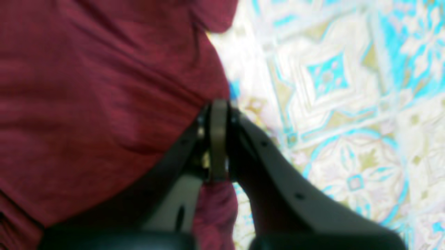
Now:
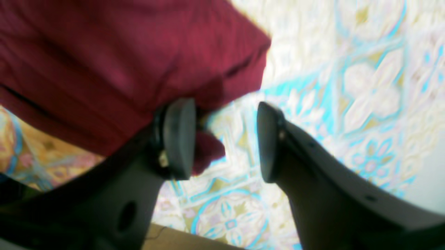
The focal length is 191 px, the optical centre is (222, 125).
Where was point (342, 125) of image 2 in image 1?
out of view
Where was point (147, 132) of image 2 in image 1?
on the gripper
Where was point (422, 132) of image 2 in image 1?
out of view
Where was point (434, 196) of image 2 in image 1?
out of view
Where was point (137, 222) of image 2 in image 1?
on the gripper
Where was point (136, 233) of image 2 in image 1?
on the gripper
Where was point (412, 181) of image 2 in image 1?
out of view
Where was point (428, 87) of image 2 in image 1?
out of view
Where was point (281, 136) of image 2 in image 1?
on the gripper
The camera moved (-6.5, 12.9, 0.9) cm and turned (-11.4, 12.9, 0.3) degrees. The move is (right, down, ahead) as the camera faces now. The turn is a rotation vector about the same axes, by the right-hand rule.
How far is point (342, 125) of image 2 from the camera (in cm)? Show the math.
Same point in image 1: out of view, so can't triangulate
Depth ≈ 20.2 cm
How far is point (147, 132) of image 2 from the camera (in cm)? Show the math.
Same point in image 1: it moves with the camera, so can't triangulate
Depth ≈ 8.9 cm
